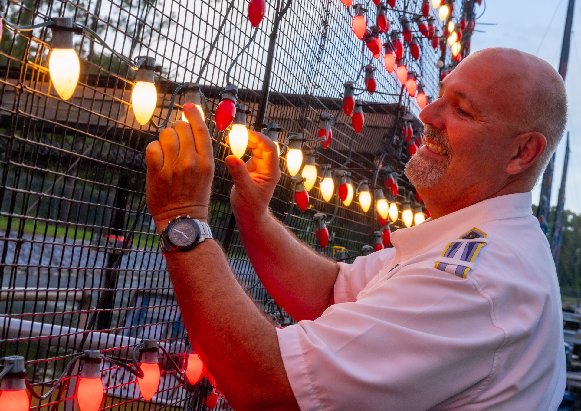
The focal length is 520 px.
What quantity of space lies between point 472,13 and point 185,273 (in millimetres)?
6653

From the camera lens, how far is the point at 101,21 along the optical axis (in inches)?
62.7

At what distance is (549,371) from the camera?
1.06 metres

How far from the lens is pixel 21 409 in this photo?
1.33 meters

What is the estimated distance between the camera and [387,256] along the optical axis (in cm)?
170

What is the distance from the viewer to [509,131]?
1.35m

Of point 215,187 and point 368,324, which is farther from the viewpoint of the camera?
point 215,187

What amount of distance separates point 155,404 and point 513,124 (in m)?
1.69

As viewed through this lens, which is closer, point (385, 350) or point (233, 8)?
point (385, 350)

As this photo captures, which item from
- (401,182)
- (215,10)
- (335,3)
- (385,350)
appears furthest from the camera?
(401,182)

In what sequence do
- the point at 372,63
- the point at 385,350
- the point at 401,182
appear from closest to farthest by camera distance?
the point at 385,350
the point at 372,63
the point at 401,182

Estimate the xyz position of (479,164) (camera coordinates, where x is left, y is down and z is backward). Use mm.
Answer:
(-495, -107, -1367)

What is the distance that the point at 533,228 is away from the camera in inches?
47.9

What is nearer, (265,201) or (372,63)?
(265,201)

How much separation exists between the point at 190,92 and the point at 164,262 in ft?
3.02

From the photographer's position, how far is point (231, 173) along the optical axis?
1419 mm

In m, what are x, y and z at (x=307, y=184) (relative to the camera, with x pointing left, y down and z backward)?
(-0.09, -0.11, -2.70)

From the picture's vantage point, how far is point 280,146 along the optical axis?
2.65m

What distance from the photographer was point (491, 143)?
1362mm

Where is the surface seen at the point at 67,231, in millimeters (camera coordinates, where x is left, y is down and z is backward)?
(699, 80, -1636)

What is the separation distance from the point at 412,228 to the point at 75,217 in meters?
2.64

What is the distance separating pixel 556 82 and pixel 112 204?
1471 mm

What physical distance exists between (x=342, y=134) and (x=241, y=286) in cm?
290
